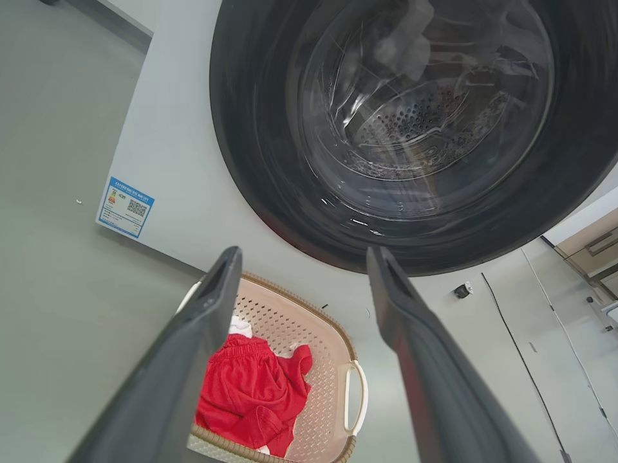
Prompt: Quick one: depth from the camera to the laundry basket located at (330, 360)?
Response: Depth: 53.1 centimetres.

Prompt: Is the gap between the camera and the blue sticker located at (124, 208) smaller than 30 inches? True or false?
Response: true

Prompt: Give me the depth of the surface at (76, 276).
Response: Close to 47.7 centimetres.

